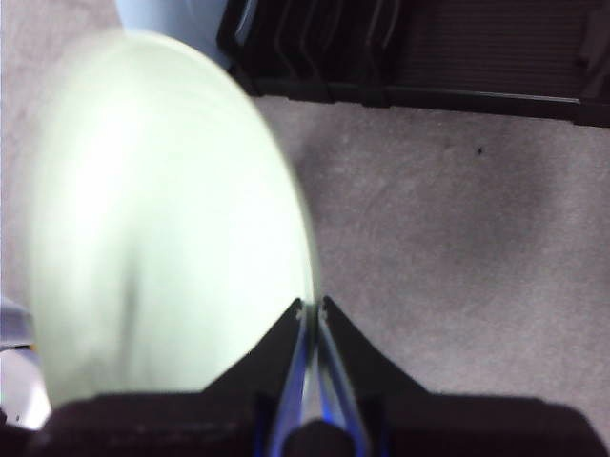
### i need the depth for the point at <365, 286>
Seen from the camera, the point at <365, 286> lies at a depth of 34 cm.

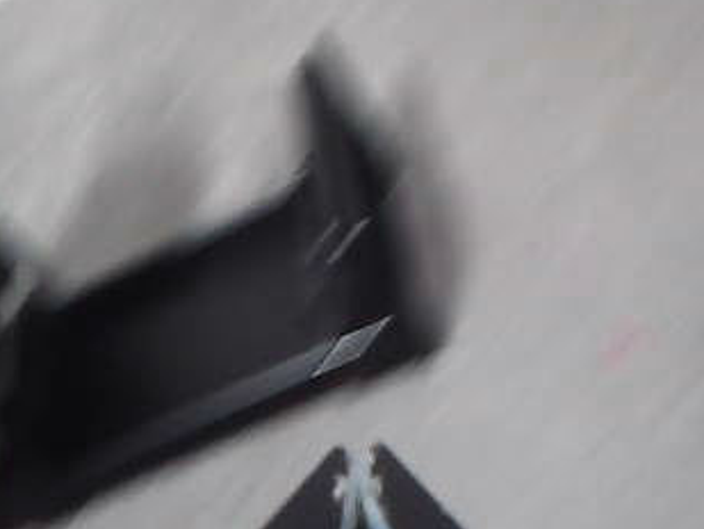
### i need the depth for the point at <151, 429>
Seen from the camera, the point at <151, 429> lies at a depth of 43 cm.

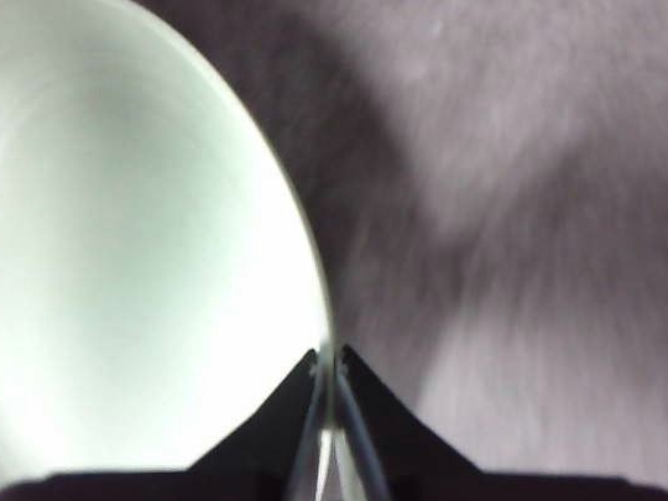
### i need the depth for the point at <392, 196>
Seen from the camera, the point at <392, 196> lies at a depth of 15 cm.

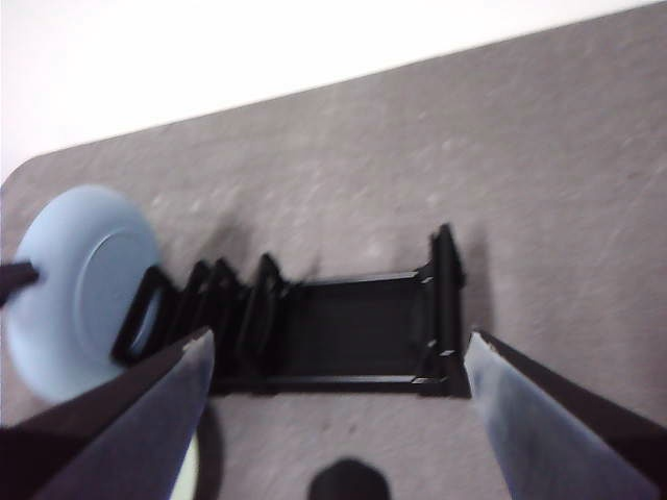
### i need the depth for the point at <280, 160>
Seen from the camera, the point at <280, 160> lies at a depth of 64 cm.

